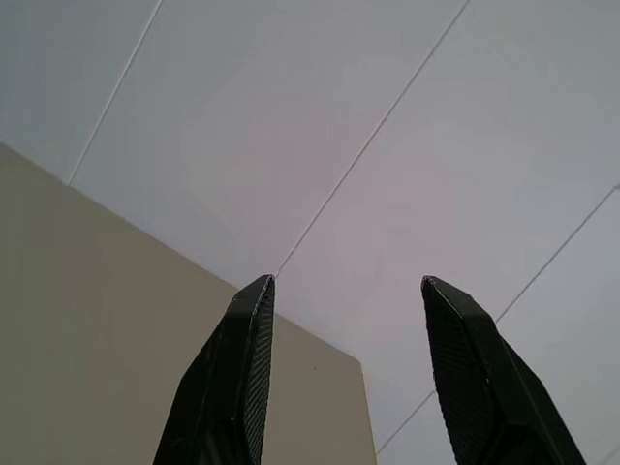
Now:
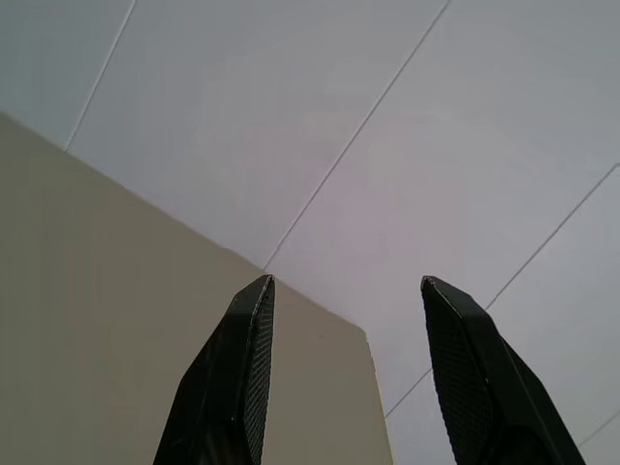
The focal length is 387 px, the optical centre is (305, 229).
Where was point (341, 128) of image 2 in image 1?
[333, 164]
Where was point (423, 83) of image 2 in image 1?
[413, 123]
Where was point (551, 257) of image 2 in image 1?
[542, 291]
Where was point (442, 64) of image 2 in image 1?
[430, 105]
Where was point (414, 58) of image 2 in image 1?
[403, 99]
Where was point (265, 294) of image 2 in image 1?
on the gripper
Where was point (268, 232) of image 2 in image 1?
[263, 264]
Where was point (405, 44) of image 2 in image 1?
[394, 86]
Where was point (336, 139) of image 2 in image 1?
[329, 175]
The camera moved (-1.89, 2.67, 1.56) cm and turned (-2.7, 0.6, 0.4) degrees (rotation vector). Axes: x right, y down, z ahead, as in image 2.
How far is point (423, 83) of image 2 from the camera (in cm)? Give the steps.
Same point in image 1: (413, 123)
Lens distortion: small
Corrected for the turn = (413, 123) rotated by (2.7, -0.6, -0.4) degrees = (409, 103)
Parallax in y = 103 - 83 = 20 px
Pixels from centre = 103 - 229 = -126 px
Depth = (focal length * move down - pixels from centre * move ahead) / parallax = (387 * 2.67 - (-126) * 1.56) / 20 = (1033.29 - (-196.56)) / 20 = 1229.85 / 20 = 61.5 cm
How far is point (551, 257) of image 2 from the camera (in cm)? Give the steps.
Same point in image 1: (542, 291)
Lens distortion: small
Corrected for the turn = (542, 291) rotated by (2.7, -0.6, -0.4) degrees = (535, 270)
Parallax in x = 535 - 551 = -16 px
Pixels from centre = 535 - 305 = 230 px
Depth = (focal length * move right - pixels from centre * move ahead) / parallax = (387 * (-1.89) - 230 * 1.56) / (-16) = (-731.43 - 358.8) / (-16) = -1090.23 / (-16) = 68.1 cm
